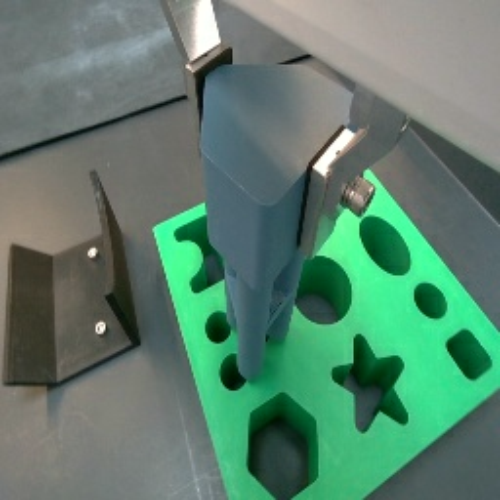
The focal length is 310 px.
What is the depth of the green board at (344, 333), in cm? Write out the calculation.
Physical size ~ 23.8 cm
Endpoints: (193, 376), (470, 298)
Size in pixels = sqrt((470 - 193)**2 + (376 - 298)**2) = 288 px
Distance = focal length * physical size / size in pixels = 310 * 23.8 / 288 = 25.6 cm
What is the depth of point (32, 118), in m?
0.429
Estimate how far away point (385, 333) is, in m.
0.248
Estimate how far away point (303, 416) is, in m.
0.232
